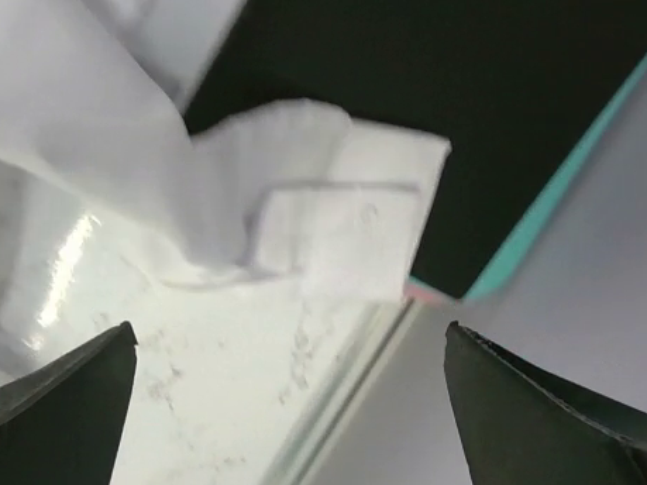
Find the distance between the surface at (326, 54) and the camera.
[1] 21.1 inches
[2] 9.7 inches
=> [2] 9.7 inches
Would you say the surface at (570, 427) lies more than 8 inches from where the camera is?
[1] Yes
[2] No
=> [2] No
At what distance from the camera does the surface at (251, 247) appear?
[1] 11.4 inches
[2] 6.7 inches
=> [1] 11.4 inches
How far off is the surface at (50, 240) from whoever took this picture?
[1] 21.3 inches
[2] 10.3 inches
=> [2] 10.3 inches
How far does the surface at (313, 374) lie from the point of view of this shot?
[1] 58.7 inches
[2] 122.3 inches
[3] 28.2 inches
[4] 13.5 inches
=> [4] 13.5 inches
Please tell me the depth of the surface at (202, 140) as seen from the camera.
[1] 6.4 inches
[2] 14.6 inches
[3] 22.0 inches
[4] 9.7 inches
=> [4] 9.7 inches
